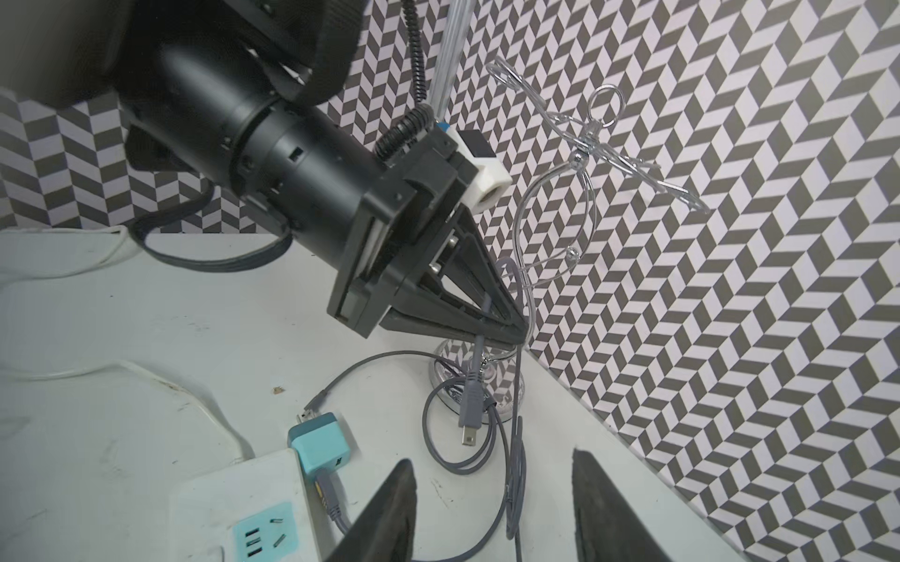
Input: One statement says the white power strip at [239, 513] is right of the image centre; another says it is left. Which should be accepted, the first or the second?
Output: the second
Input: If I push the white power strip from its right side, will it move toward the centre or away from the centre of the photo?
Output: away from the centre
